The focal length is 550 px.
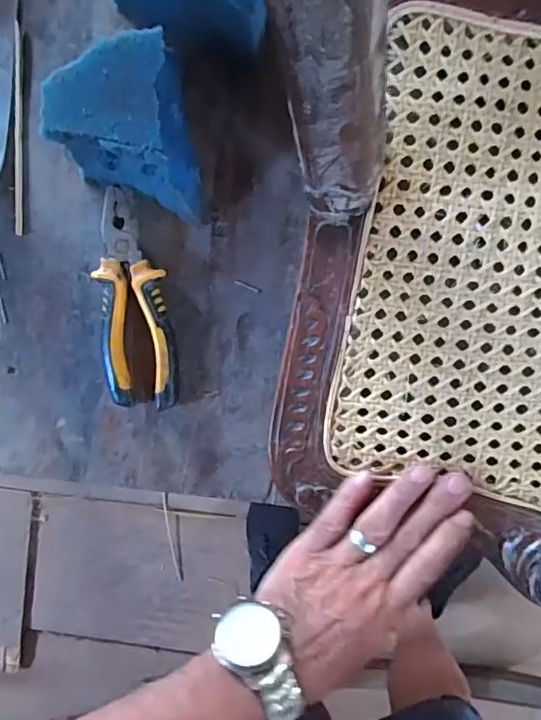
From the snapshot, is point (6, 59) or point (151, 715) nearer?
point (151, 715)

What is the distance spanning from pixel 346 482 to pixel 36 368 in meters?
0.250

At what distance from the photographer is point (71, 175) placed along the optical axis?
0.417m

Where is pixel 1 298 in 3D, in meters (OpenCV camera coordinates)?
(-0.208, -0.047, 0.423)

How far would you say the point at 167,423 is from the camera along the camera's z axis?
41.9 cm

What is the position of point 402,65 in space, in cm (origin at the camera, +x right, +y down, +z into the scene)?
(8.5, -18.9, 35.1)

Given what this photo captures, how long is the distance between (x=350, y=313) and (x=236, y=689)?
0.246 m

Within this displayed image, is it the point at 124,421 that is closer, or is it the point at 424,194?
the point at 424,194

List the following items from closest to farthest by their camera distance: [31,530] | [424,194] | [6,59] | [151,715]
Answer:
[151,715]
[424,194]
[6,59]
[31,530]

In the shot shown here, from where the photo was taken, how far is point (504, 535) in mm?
380

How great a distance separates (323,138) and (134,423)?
0.842ft

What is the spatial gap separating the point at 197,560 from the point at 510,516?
0.874 metres

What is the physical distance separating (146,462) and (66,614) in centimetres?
92.8

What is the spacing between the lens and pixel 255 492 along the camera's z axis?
0.416m

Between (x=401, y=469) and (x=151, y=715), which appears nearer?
(x=151, y=715)

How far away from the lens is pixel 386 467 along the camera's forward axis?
1.240 feet

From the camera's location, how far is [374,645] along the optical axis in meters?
0.348

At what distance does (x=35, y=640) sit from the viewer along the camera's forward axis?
1.156m

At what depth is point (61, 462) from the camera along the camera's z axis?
1.392 ft

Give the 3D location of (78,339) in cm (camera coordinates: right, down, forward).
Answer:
(-14.7, -1.5, 42.0)

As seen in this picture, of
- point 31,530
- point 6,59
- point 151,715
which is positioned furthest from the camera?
point 31,530

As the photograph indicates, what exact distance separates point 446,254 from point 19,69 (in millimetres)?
344

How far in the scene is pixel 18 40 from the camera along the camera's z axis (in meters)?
0.411
